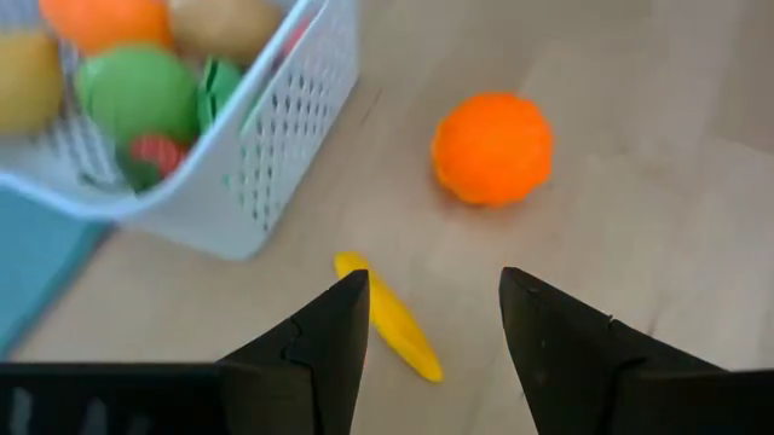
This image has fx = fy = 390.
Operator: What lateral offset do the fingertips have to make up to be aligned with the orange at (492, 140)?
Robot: Right by 0.032 m
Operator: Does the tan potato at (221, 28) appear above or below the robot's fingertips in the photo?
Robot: Above
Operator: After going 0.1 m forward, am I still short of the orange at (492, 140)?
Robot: Nope
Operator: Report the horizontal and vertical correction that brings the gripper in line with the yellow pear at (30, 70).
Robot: Left by 0.177 m, up by 0.060 m
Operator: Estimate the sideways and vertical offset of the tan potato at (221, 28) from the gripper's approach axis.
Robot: Left by 0.092 m, up by 0.079 m
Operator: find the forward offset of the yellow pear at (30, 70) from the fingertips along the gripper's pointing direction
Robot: 0.095 m
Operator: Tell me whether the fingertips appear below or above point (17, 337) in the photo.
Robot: Above
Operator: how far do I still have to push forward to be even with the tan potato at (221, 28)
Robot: 0.112 m
